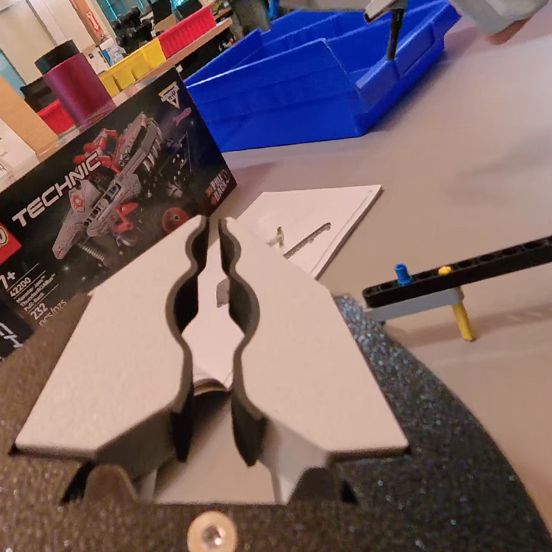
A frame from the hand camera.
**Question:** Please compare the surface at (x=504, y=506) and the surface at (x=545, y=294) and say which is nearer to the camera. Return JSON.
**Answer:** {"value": "surface at (x=504, y=506)"}

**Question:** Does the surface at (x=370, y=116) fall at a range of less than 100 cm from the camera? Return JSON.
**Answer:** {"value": true}

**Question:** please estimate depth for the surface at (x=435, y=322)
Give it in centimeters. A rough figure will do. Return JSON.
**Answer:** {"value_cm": 22}

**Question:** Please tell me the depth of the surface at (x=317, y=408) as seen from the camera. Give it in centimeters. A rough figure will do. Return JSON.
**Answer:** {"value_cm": 7}

